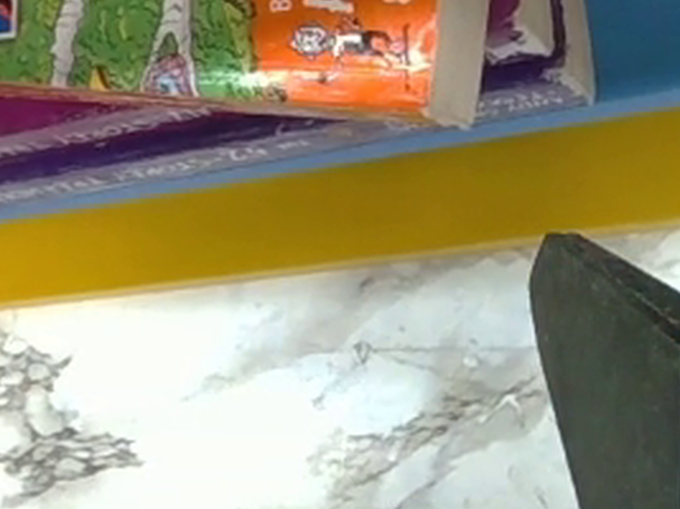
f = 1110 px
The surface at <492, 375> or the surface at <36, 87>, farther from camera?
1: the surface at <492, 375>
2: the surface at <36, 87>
1
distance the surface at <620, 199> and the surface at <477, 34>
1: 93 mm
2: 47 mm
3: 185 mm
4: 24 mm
3
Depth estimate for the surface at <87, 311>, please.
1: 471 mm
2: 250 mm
1
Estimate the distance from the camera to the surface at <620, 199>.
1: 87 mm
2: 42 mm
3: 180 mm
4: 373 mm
4
